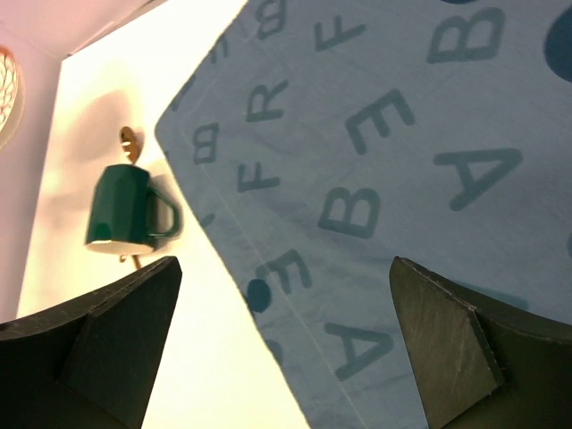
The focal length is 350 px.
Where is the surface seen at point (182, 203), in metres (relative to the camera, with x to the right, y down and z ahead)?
(-0.132, -0.013, 0.465)

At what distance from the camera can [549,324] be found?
0.073 metres

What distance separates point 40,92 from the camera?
777mm

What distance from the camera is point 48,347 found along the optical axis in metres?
0.069

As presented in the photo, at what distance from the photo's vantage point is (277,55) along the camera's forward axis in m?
0.412

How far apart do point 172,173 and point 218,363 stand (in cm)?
25.5

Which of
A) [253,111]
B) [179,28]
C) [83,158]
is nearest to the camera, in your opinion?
[253,111]

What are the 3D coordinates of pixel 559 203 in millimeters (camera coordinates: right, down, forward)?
(189, -7, 237)

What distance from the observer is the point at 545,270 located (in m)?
0.235

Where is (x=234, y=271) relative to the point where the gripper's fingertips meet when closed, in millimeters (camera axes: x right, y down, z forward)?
(-54, 44, 243)

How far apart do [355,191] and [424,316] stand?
8.74 inches

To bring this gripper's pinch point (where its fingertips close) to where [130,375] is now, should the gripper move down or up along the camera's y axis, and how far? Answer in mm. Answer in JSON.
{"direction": "down", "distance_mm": 27}

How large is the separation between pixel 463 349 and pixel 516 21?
29.7 cm

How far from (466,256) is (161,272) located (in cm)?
22.8

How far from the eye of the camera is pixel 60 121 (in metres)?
0.739

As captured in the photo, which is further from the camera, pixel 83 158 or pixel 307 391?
pixel 83 158

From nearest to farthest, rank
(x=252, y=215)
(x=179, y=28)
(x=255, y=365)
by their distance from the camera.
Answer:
(x=255, y=365) < (x=252, y=215) < (x=179, y=28)

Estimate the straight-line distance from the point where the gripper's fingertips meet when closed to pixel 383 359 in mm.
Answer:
187

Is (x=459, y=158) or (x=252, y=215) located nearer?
(x=459, y=158)

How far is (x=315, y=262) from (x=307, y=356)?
87 millimetres

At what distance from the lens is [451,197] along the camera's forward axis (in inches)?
10.89

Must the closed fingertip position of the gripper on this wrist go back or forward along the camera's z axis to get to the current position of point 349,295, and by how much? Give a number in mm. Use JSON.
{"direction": "forward", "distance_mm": 161}

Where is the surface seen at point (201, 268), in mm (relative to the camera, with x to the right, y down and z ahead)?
(-98, 67, 424)

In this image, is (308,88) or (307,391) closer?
(307,391)

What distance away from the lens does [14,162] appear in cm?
73.6

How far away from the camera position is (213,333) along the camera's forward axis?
1.303ft

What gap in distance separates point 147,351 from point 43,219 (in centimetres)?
73.9
